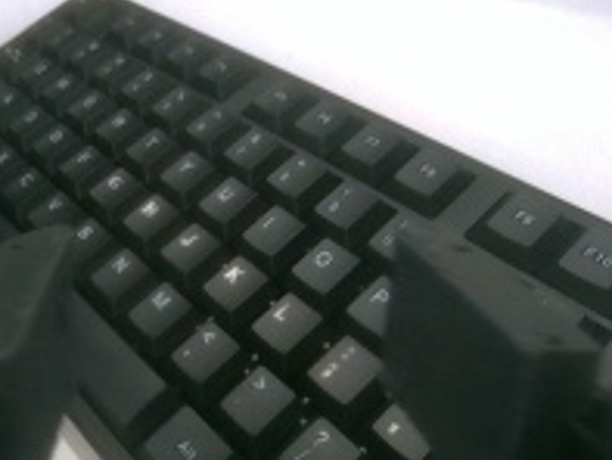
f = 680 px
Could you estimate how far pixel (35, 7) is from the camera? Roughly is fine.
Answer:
~13 in
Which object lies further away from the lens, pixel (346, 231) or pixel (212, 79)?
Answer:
pixel (212, 79)
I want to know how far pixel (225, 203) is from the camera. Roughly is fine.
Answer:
~8 in
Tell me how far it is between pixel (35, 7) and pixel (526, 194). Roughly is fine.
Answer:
~10 in
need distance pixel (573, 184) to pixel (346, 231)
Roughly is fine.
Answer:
~3 in
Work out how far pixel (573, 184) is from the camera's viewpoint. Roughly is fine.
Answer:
~9 in
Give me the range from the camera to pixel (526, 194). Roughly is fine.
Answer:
~7 in
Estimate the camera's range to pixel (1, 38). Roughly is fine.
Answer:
~12 in
